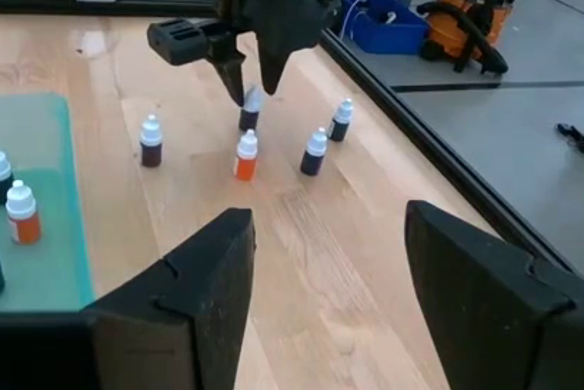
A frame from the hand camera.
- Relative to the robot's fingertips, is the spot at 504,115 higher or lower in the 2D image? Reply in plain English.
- In the 2D image, the spot at 504,115 appears higher than the robot's fingertips.
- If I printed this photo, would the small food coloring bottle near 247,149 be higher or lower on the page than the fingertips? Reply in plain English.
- The small food coloring bottle near 247,149 is higher in the photo.
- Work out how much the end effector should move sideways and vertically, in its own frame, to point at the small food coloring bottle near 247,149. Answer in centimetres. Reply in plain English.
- To center the small food coloring bottle near 247,149 on the tool axis, the gripper moves 4.5 centimetres left and 9.3 centimetres down.
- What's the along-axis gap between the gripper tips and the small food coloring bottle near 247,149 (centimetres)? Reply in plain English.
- Counting only the direction the gripper points, the small food coloring bottle near 247,149 is ahead of the jaw tips by 27.7 centimetres.
